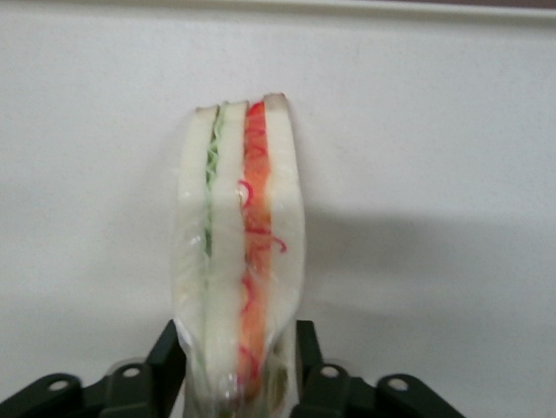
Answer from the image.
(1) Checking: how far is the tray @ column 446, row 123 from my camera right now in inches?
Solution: About 7.7 inches.
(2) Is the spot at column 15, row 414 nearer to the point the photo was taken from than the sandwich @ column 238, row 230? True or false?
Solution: True.
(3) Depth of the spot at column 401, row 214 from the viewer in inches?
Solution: About 8.0 inches.
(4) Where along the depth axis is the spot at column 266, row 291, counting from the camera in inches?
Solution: About 5.2 inches.
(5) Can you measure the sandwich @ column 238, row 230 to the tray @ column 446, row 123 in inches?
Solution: About 5.0 inches.
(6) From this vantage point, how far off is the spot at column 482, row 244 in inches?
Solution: About 8.1 inches.
